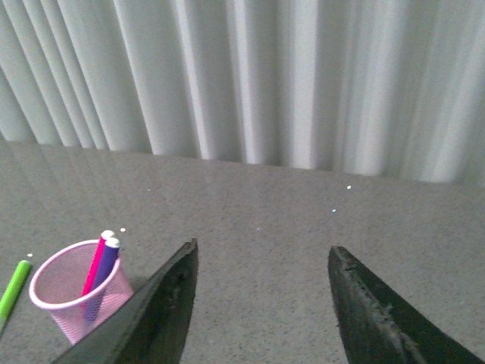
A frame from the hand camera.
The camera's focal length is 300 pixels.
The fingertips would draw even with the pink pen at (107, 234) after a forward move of 17.6 centimetres.
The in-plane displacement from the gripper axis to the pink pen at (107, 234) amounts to 15.3 centimetres left and 13.6 centimetres down.
